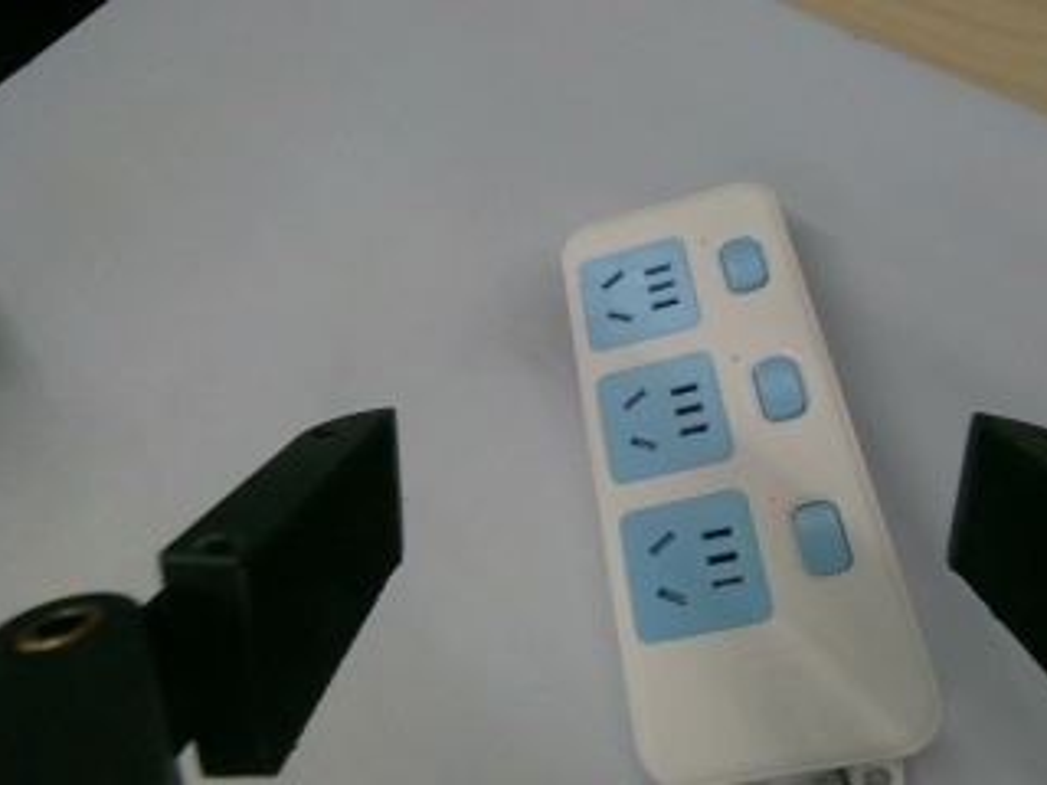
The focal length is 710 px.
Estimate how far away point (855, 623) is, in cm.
16.6
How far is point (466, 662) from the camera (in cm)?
21.3
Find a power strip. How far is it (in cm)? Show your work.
Pixel: (770, 645)
Opposite edges: (605, 519), (866, 474)
Apparent span = sqrt((866 - 605)^2 + (519 - 474)^2) = 265 px
Physical span ≈ 6.8 cm
Distance from the camera = focal length * physical span / apparent span = 710 * 6.8 / 265 = 18.2 cm
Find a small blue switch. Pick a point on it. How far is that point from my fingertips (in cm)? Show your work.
Where the fingertips would meet: at (660, 433), depth ≈ 11.2 cm
Small blue switch: at (819, 531), depth ≈ 17.6 cm
Ahead = object depth - fingertip depth = 17.6 - 11.2 = 6.4 cm
Right of the fingertips ≈ 4.5 cm
Down from the fingertips ≈ 2.8 cm
Straight-line distance = sqrt(ahead^2 + right^2 + down^2) = sqrt(6.4^2 + 4.5^2 + 2.8^2) = 8.3 cm
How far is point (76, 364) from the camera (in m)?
0.31
